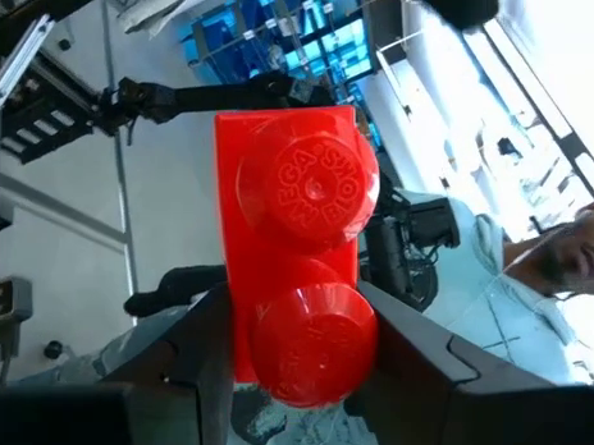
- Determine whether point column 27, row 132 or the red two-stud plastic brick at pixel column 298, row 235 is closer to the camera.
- The red two-stud plastic brick at pixel column 298, row 235
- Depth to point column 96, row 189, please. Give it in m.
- Approximately 2.160 m
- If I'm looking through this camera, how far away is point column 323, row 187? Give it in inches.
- Approximately 3.0 in
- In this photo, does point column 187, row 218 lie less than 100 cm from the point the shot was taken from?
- No
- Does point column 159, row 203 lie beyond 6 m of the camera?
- No
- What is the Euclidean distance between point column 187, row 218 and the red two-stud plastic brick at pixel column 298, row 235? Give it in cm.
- Approximately 318.1 cm
